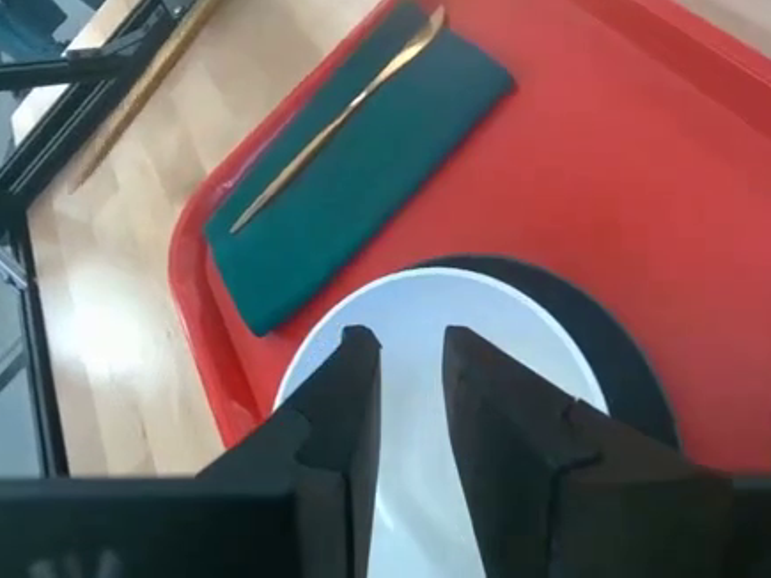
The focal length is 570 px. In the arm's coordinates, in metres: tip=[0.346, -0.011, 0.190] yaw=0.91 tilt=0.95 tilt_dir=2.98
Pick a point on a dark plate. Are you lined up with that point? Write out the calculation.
Dark plate: at (626, 380)
Where the gripper would land if lowered straight down: (631, 451)
Error right in the picture ≈ 0.007 m
Error up in the picture ≈ 0.027 m
Picture right, in the arm's axes = (cos(yaw), sin(yaw)) = (cos(0.91), sin(0.91)) = (0.614, 0.790)
Picture up, in the arm's axes = (-sin(yaw), cos(yaw)) = (-0.790, 0.614)
Move = error right × picture right + error up × picture up = 0.007 × (0.614, 0.790) + 0.027 × (-0.790, 0.614) = (-0.017, 0.022) m
New position = tip + move = (0.346, -0.011) + (-0.017, 0.022) = (0.329, 0.011) m
Length of the move = √((-0.017)² + 0.022²) = 0.028 m
Lined up (within 0.02 m)? 0.028 ≥ 0.02, so no
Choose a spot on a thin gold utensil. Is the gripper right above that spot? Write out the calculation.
Thin gold utensil: at (429, 29)
Where the gripper would land if lowered straight down: (631, 451)
Error right in the picture ≈ -0.075 m
Error up in the picture ≈ 0.282 m
Picture right, in the arm's axes = (cos(yaw), sin(yaw)) = (cos(0.91), sin(0.91)) = (0.614, 0.790)
Picture up, in the arm's axes = (-sin(yaw), cos(yaw)) = (-0.790, 0.614)
Move = error right × picture right + error up × picture up = -0.075 × (0.614, 0.790) + 0.282 × (-0.790, 0.614) = (-0.269, 0.114) m
New position = tip + move = (0.346, -0.011) + (-0.269, 0.114) = (0.077, 0.103) m
Length of the move = √((-0.269)² + 0.114²) = 0.292 m
Lined up (within 0.02 m)? 0.292 ≥ 0.02, so no
